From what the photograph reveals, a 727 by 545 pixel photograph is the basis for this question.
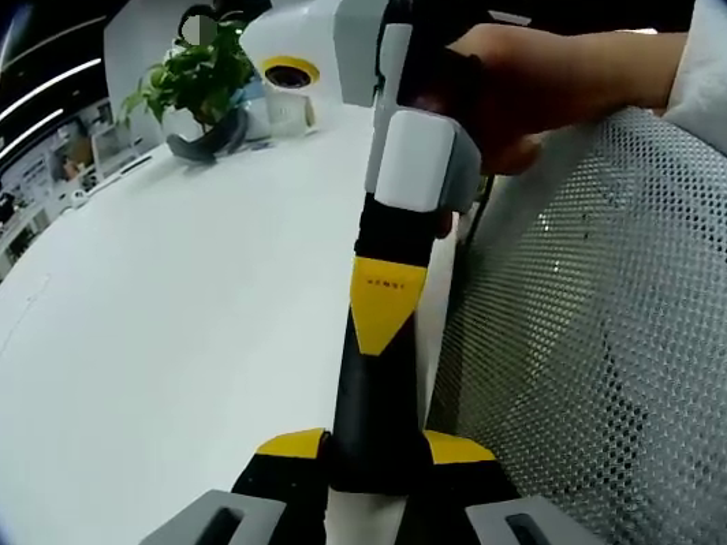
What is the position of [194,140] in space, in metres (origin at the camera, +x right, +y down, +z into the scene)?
(-0.377, -0.297, 0.514)

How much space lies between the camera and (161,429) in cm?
11.9

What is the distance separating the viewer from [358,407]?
10.4 cm

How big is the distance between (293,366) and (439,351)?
0.269 feet

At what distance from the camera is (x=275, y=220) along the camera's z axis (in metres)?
0.278

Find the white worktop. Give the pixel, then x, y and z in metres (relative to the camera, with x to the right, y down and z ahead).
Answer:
(172, 346), at (-0.134, 0.049, 0.165)

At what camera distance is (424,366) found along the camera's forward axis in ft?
0.472

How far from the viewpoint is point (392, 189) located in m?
0.082

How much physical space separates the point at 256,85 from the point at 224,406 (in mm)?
590

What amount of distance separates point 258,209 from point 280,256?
0.100 metres

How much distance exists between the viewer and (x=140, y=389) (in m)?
0.137

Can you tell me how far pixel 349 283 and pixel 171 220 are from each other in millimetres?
272

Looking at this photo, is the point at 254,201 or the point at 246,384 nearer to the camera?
the point at 246,384

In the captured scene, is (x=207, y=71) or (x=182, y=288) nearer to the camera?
(x=182, y=288)

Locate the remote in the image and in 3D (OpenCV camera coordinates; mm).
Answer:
(371, 407), at (3, 52, 103)

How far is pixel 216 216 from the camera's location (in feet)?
0.980

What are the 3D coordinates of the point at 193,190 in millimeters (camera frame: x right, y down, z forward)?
(-262, -128, 377)

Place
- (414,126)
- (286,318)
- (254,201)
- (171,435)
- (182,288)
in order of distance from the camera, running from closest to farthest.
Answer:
(414,126) < (171,435) < (286,318) < (182,288) < (254,201)

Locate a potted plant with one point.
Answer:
(193, 79)

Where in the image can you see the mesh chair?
[637,346]

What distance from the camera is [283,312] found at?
18.5 cm
